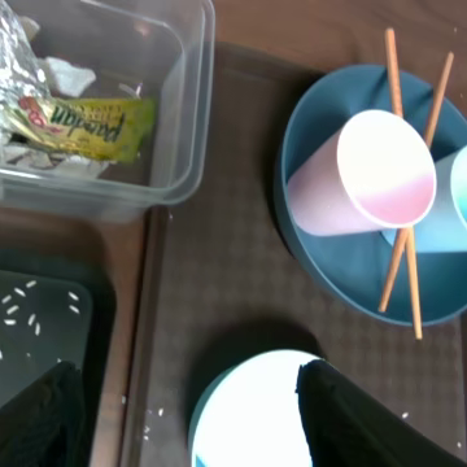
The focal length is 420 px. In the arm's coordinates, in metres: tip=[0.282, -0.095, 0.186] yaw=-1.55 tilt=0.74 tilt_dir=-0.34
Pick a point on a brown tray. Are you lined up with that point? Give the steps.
Brown tray: at (234, 305)
Spot straight below the gripper: (93, 349)
Error right in the picture ≈ 0.100 m
Error up in the picture ≈ 0.031 m
Picture right, in the arm's axes = (cos(yaw), sin(yaw)) = (cos(-1.55), sin(-1.55)) = (0.021, -1.000)
Picture up, in the arm's axes = (-sin(yaw), cos(yaw)) = (1.000, 0.021)
Move = error right × picture right + error up × picture up = 0.100 × (0.021, -1.000) + 0.031 × (1.000, 0.021) = (0.033, -0.099) m
Goal = tip + move = (0.282, -0.095) + (0.033, -0.099) = (0.315, -0.194) m
Length of the move = √(0.033² + (-0.099)²) = 0.104 m
Lined up (within 0.02 m)? 0.104 ≥ 0.02, so no
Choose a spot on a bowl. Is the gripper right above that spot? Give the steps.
Bowl: at (344, 260)
Spot straight below the gripper: (93, 349)
Error right in the picture ≈ 0.194 m
Error up in the picture ≈ 0.070 m
Picture right, in the arm's axes = (cos(yaw), sin(yaw)) = (cos(-1.55), sin(-1.55)) = (0.021, -1.000)
Picture up, in the arm's axes = (-sin(yaw), cos(yaw)) = (1.000, 0.021)
Move = error right × picture right + error up × picture up = 0.194 × (0.021, -1.000) + 0.070 × (1.000, 0.021) = (0.074, -0.193) m
Goal = tip + move = (0.282, -0.095) + (0.074, -0.193) = (0.356, -0.288) m
Length of the move = √(0.074² + (-0.193)²) = 0.207 m
Lined up (within 0.02 m)? 0.207 ≥ 0.02, so no
